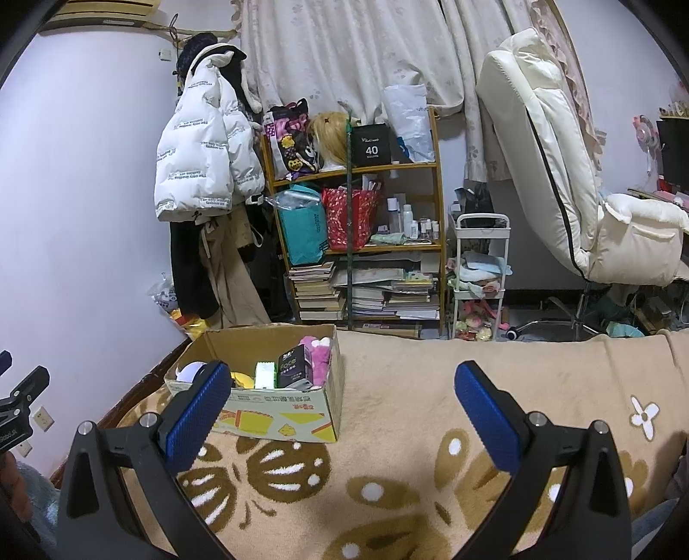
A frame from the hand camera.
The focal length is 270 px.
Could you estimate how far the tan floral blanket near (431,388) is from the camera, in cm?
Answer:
38.9 centimeters
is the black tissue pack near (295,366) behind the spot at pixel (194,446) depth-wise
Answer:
yes
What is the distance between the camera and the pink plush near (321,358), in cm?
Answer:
35.1 centimeters
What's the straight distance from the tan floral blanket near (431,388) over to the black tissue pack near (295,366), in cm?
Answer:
22.3 centimeters
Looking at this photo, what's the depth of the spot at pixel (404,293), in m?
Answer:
1.147 meters
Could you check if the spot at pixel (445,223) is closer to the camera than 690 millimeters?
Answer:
no
